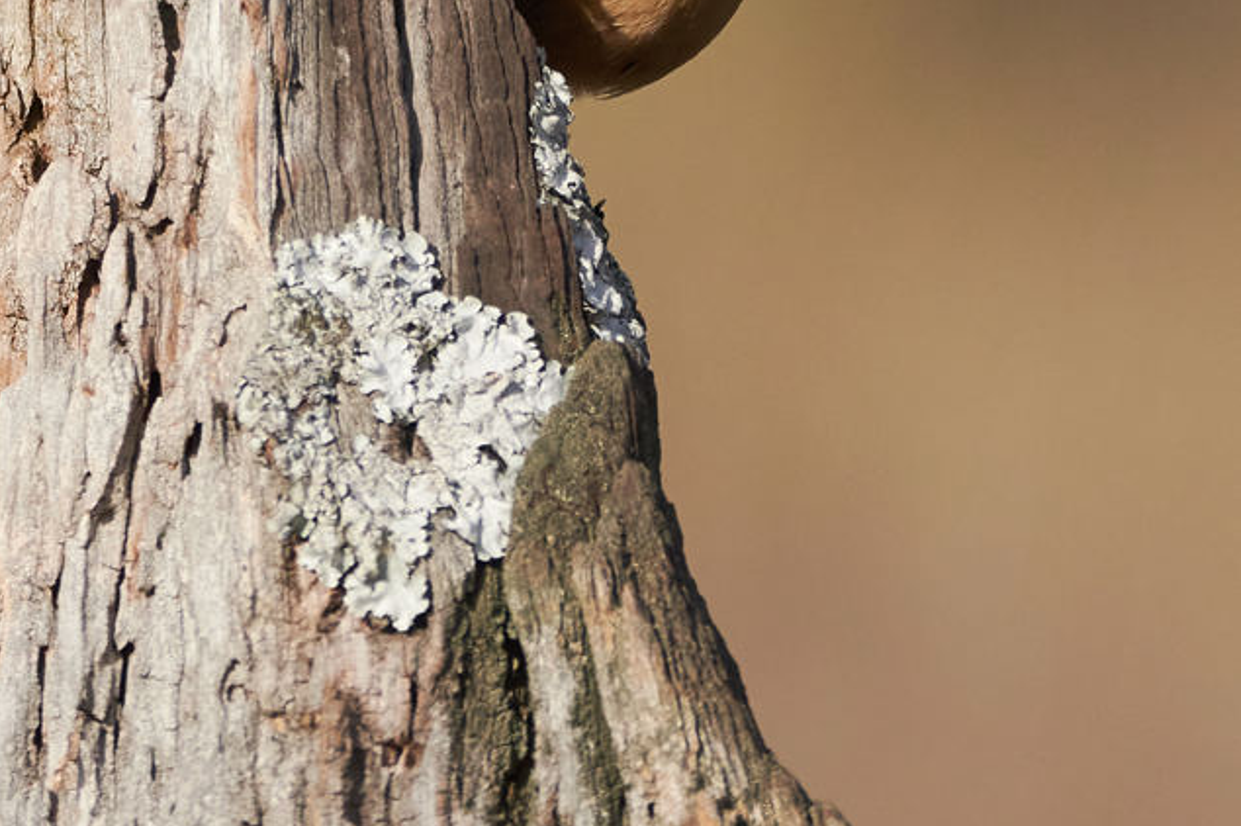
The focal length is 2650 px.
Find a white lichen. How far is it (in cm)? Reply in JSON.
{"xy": [402, 388], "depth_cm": 36.5}
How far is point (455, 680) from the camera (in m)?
0.349
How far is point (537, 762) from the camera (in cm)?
34.6
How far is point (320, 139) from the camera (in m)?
0.373
